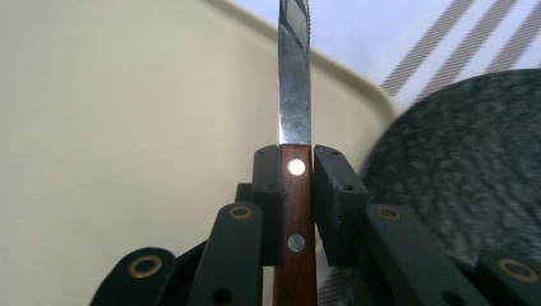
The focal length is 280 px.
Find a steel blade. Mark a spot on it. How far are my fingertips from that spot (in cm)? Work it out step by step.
Where the fingertips would meet: at (292, 168), depth ~ 11.2 cm
Steel blade: at (294, 23), depth ~ 11.7 cm
Ahead = object depth - fingertip depth = 11.7 - 11.2 = 0.5 cm
Right of the fingertips ~ 0.1 cm
Down from the fingertips ~ -6.1 cm
Distance = sqrt(ahead**2 + right**2 + down**2) = sqrt(0.5**2 + 0.1**2 + (-6.1)**2) = 6.1 cm
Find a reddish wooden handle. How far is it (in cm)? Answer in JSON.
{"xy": [295, 290], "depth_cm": 8.4}
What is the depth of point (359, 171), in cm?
16.1
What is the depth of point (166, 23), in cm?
22.4
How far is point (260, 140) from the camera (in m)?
0.176
